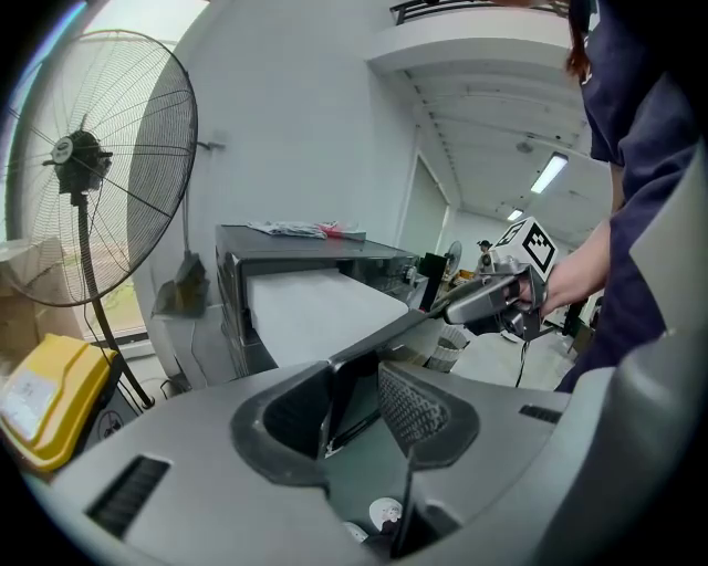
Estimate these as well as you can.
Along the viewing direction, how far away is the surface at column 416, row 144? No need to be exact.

1.8 m.

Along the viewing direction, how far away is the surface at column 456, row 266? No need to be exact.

3.7 m.

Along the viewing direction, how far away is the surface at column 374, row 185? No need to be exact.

1.5 m.

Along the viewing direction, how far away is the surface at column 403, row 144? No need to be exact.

1.6 m.

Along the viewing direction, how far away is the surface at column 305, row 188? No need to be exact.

1.0 m.

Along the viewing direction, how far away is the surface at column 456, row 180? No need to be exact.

3.4 m.

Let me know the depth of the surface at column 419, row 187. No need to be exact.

2.4 m.

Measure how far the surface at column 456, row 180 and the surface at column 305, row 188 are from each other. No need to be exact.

4.2 m.

